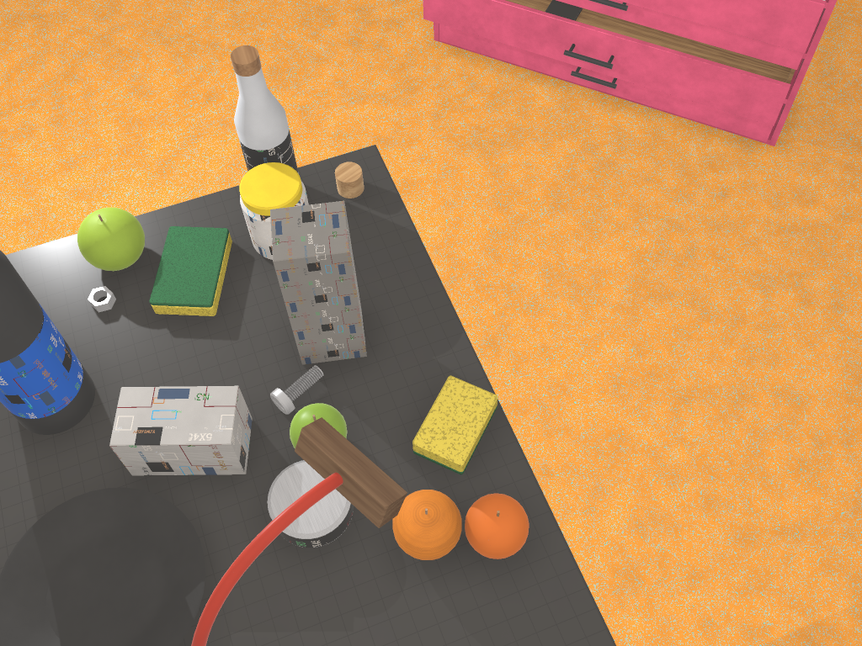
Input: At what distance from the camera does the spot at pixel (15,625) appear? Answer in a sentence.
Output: Relative to the camera, the spot at pixel (15,625) sits at a depth of 34.6 inches.
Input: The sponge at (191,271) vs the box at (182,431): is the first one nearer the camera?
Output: no
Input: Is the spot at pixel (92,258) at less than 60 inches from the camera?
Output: yes
